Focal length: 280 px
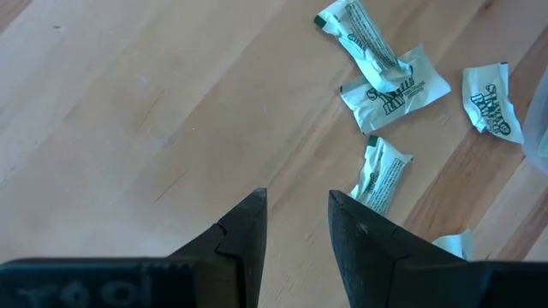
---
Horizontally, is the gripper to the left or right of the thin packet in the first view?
left
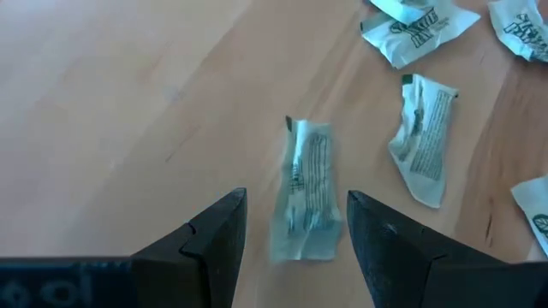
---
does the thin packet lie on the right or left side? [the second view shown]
right
